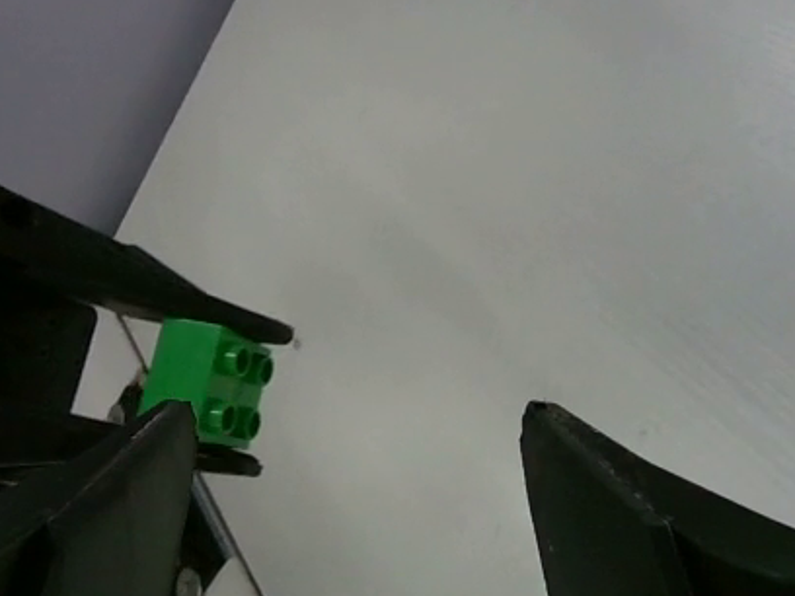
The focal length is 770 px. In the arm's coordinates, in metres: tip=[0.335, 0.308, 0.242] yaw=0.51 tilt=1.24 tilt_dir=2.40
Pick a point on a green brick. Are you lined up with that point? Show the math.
Green brick: at (209, 369)
Going straight down, the gripper lands at: (749, 465)
Gap right in the picture ≈ -0.056 m
Gap up in the picture ≈ 0.016 m
Picture right, in the arm's axes = (cos(yaw), sin(yaw)) = (cos(0.51), sin(0.51)) = (0.873, 0.488)
Picture up, in the arm's axes = (-sin(yaw), cos(yaw)) = (-0.488, 0.873)
Move = gap right × picture right + gap up × picture up = -0.056 × (0.873, 0.488) + 0.016 × (-0.488, 0.873) = (-0.057, -0.013) m
Goal = tip + move = (0.335, 0.308) + (-0.057, -0.013) = (0.278, 0.295) m
Length of the move = √((-0.057)² + (-0.013)²) = 0.058 m
Lined up (within 0.02 m)? 0.058 ≥ 0.02, so no
